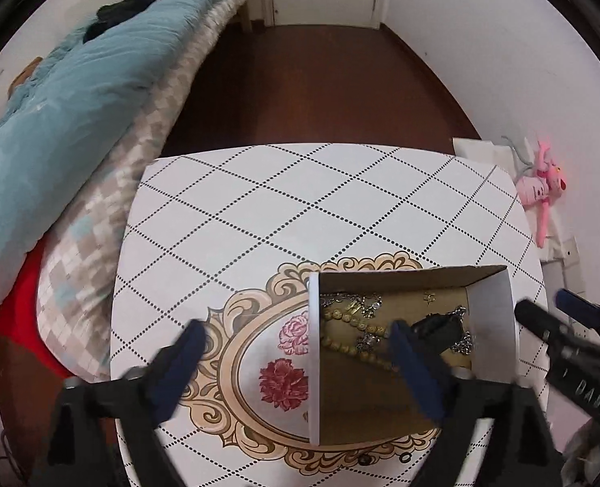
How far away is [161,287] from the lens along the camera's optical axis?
226mm

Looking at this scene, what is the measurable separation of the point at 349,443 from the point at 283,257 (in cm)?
17.2

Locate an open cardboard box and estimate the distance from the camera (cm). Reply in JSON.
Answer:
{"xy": [493, 321], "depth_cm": 17.2}

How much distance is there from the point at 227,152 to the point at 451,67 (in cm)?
130.1

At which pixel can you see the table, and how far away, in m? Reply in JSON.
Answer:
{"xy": [294, 203], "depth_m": 0.261}

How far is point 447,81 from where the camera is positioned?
936 mm

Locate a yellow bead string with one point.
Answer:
[360, 327]

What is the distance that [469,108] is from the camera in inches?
32.79

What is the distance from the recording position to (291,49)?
47.22 inches

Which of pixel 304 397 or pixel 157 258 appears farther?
pixel 157 258

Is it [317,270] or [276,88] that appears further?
[276,88]

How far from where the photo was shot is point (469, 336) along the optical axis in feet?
0.665

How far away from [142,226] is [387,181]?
0.293 metres

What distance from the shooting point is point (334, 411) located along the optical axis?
18.4 cm

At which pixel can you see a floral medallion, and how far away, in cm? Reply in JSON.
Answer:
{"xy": [282, 382], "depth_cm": 19.6}

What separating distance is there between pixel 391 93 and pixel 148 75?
3.729 ft

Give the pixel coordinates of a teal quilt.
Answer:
[71, 118]

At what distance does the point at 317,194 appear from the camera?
0.266 metres

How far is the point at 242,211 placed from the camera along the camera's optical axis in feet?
0.845

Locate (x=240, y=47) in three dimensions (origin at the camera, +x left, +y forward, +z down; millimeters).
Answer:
(387, 1233, -1299)

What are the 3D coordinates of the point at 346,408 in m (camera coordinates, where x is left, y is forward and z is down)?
(-0.043, 0.185, 0.147)

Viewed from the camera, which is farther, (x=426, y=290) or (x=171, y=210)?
(x=171, y=210)
